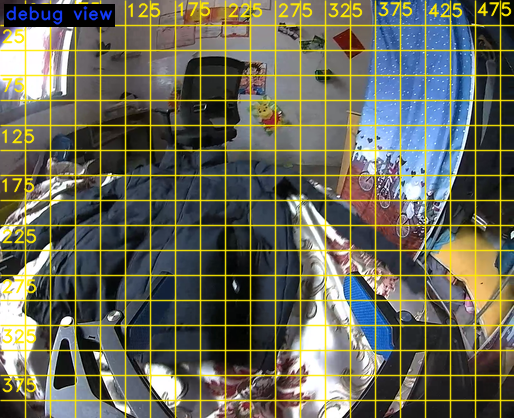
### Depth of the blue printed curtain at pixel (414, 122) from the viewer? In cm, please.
The blue printed curtain at pixel (414, 122) sits about 50.1 centimeters away.

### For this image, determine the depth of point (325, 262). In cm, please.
About 29.1 centimeters.

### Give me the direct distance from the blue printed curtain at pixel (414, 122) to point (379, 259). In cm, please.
roughly 63.5 centimeters

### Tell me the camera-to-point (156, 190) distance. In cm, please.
Maybe 41.8 centimeters.

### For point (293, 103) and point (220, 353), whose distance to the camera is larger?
Point (293, 103) sits farther back.

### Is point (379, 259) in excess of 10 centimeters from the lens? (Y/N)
Y

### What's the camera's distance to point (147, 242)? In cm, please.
It's 29.8 centimeters away.

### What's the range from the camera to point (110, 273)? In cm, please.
Point (110, 273) sits about 21.7 centimeters away.

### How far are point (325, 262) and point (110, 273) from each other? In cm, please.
32.5 centimeters or so.

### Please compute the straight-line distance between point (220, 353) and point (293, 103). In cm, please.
~215.3 centimeters

